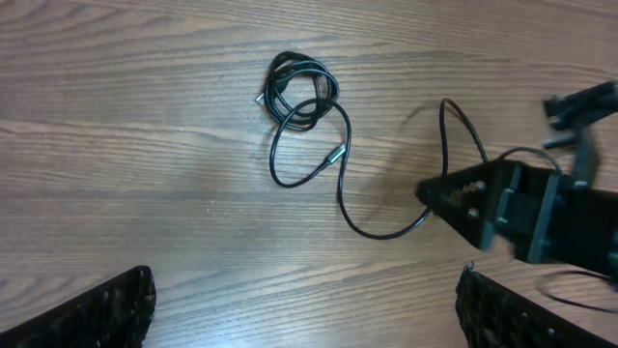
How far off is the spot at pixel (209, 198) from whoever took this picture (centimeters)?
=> 35.8cm
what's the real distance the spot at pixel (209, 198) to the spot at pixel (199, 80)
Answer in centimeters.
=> 13.3cm
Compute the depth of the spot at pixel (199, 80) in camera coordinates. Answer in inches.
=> 13.8in
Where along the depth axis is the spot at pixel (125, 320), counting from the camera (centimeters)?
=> 8.1cm
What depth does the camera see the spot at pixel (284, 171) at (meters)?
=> 0.376m
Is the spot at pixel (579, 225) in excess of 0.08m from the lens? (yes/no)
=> Yes
